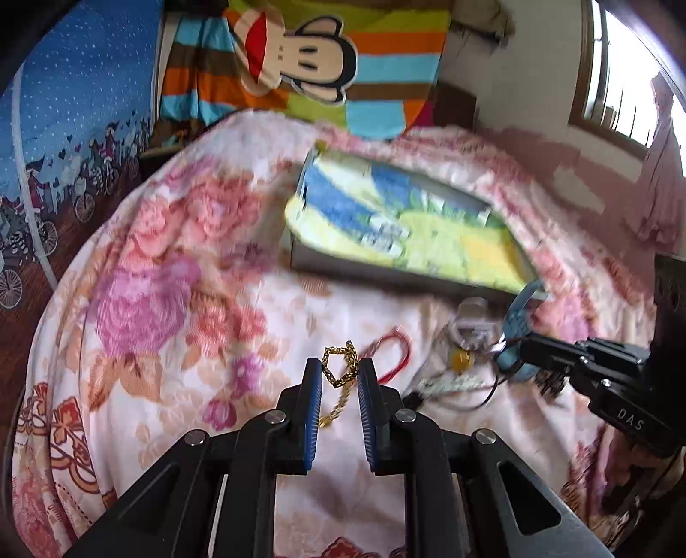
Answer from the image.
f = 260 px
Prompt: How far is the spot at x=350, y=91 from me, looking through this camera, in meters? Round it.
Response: 1.05

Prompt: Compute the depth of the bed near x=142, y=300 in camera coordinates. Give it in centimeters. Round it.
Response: 19

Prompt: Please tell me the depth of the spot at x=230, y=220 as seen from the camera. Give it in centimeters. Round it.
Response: 28

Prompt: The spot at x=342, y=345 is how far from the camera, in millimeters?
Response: 204

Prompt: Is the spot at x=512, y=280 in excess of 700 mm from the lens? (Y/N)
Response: N.

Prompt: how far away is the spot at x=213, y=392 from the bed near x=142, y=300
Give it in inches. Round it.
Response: 5

